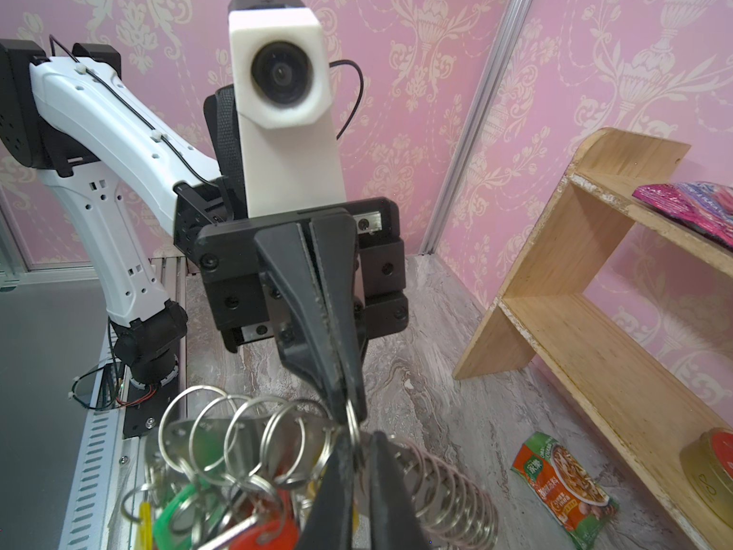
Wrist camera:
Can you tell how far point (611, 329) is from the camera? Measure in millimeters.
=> Estimated at 553 mm.
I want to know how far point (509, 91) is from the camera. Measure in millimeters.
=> 789 mm.
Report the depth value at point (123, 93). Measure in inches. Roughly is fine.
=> Depth: 12 in.
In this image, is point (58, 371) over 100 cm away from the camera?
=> nope
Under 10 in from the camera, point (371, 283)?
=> yep
